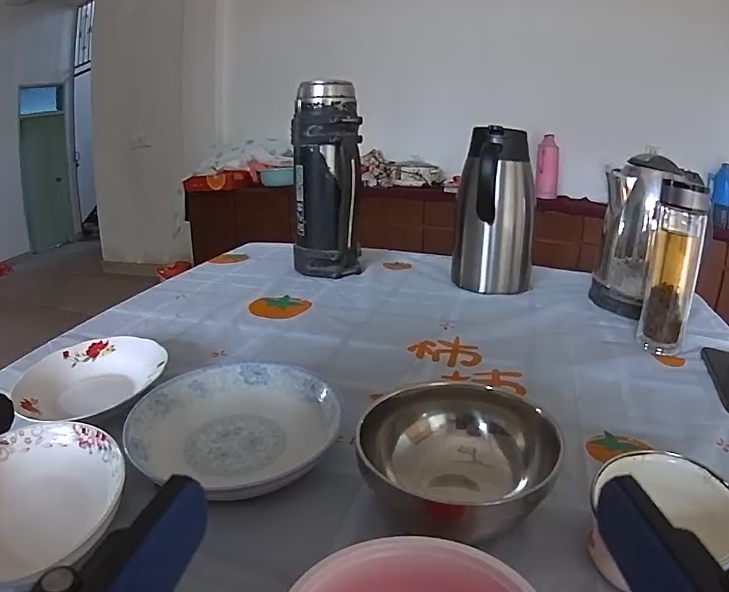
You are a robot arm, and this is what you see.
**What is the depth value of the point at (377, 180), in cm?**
267.9 centimeters

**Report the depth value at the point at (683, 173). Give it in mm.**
570 millimeters

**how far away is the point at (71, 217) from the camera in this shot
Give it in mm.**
5503 millimeters

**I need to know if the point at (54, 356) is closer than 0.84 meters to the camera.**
yep

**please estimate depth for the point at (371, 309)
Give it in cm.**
64.3 centimeters

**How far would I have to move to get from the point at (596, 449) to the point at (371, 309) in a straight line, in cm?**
37.2 centimeters

